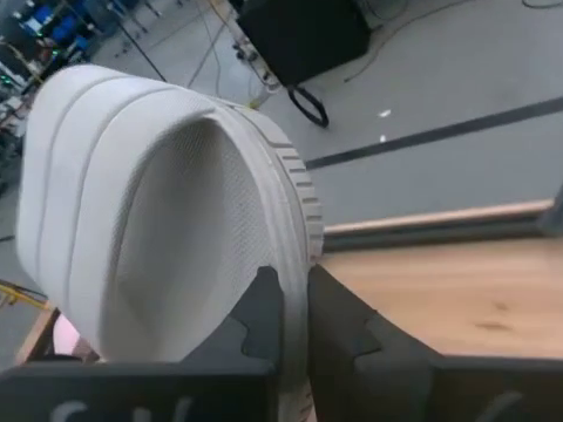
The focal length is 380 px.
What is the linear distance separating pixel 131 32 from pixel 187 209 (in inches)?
237.59

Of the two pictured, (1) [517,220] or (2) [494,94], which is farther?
(2) [494,94]

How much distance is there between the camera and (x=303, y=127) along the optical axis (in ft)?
7.408

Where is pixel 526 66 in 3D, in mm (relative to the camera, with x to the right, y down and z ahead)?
(995, -591, 1614)

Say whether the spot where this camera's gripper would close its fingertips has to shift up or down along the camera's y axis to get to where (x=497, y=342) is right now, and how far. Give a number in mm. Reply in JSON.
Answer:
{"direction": "down", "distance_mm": 89}

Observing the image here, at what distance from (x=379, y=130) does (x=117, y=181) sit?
1.875 meters

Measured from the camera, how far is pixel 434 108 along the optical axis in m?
1.758

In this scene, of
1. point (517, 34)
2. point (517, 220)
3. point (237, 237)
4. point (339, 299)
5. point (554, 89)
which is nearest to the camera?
point (339, 299)

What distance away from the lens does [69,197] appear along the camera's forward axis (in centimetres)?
12.5

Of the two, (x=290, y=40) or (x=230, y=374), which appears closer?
(x=230, y=374)

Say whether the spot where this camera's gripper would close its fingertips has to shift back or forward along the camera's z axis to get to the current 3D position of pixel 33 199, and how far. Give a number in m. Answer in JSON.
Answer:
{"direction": "forward", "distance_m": 0.029}

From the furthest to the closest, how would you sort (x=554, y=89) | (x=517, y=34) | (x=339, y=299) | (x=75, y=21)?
(x=75, y=21) → (x=517, y=34) → (x=554, y=89) → (x=339, y=299)

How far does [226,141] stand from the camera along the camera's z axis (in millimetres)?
117

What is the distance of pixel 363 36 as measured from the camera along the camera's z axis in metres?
2.317

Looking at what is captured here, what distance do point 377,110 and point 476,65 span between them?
46.7cm

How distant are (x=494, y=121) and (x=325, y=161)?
75.1 centimetres

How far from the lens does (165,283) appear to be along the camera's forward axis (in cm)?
13.8

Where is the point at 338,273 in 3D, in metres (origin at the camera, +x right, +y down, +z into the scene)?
(0.066, 0.074, 0.454)

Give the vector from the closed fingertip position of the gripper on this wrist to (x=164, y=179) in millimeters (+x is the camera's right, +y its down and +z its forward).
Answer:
(-43, -30, 19)

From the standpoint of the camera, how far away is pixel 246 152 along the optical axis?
104 millimetres

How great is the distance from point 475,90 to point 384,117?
0.402 metres

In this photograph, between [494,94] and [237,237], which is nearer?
[237,237]

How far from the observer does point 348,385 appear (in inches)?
2.61

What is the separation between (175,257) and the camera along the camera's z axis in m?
0.136

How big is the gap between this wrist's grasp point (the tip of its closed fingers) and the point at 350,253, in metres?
0.362

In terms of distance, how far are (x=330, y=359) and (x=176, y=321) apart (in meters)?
0.081

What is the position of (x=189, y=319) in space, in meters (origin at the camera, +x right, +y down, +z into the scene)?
(-0.034, 0.040, 0.137)
